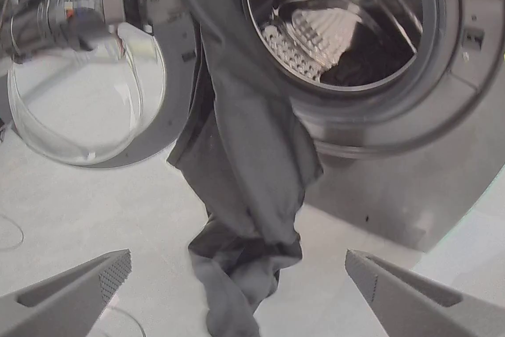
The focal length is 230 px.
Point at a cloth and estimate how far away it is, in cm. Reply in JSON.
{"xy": [244, 152], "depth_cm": 21.1}
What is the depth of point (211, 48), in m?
0.177
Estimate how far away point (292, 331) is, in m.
0.366
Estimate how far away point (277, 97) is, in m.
0.214
